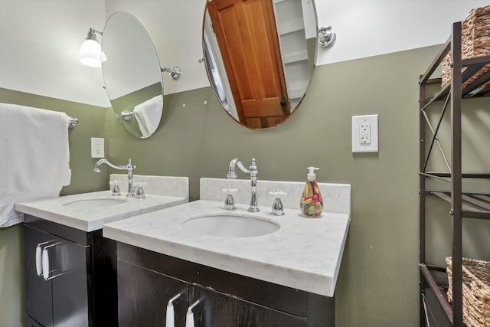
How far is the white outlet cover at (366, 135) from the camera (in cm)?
81.5
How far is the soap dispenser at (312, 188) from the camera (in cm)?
79.6
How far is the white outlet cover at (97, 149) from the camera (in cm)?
147.9
